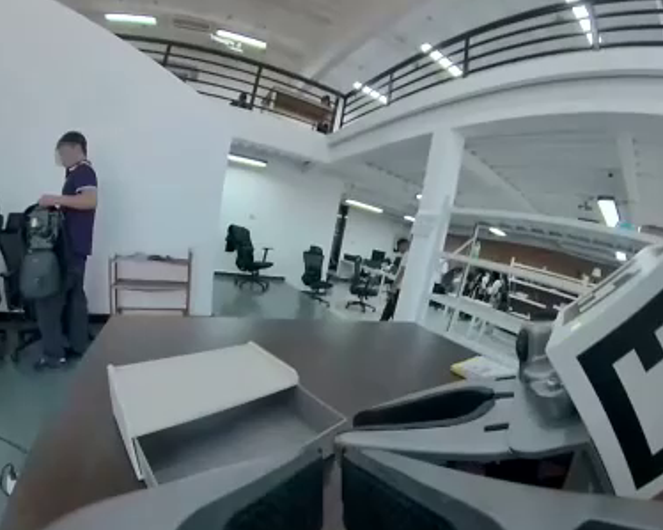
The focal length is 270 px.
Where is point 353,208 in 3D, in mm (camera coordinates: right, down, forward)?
(490, -1273, 6018)

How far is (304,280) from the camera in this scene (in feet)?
18.121

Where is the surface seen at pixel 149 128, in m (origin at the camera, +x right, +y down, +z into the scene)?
(-1.610, -1.309, 2.102)

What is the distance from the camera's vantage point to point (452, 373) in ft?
2.313

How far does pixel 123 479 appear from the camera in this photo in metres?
0.193

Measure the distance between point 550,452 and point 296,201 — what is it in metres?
5.697

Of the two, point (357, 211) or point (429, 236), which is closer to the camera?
point (429, 236)

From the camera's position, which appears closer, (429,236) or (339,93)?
(429,236)

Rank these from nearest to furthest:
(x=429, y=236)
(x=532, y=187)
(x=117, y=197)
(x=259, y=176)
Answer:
(x=117, y=197) → (x=429, y=236) → (x=532, y=187) → (x=259, y=176)

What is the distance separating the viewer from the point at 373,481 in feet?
0.237

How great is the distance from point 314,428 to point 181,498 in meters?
0.350

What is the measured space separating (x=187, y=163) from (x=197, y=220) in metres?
0.551

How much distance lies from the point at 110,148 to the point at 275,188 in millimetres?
3516

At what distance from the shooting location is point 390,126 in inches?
131.92

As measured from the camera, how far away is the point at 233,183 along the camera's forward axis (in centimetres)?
492.1

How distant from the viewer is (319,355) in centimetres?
67.8

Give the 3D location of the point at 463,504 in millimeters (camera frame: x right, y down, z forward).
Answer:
(37, 63, 50)

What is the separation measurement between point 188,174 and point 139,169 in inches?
17.94

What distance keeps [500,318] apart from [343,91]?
461.8cm

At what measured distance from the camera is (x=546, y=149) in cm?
271.8

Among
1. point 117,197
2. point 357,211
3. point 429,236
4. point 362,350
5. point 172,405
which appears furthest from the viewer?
point 357,211

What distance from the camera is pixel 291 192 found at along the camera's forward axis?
5.481m

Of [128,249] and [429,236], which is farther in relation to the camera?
[429,236]
